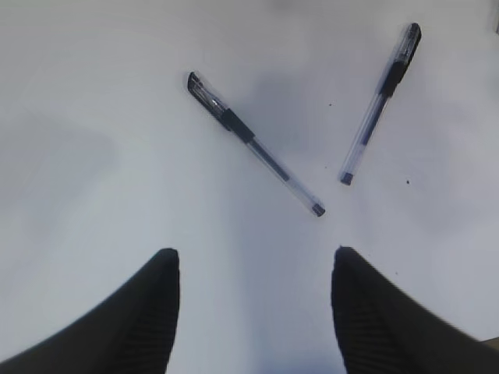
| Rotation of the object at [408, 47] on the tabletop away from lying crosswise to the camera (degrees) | 64 |
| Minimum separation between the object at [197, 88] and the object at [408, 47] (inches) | 1.0 |
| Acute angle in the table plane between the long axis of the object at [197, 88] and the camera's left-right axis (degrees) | 45 |
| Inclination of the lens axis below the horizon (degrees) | 81 |
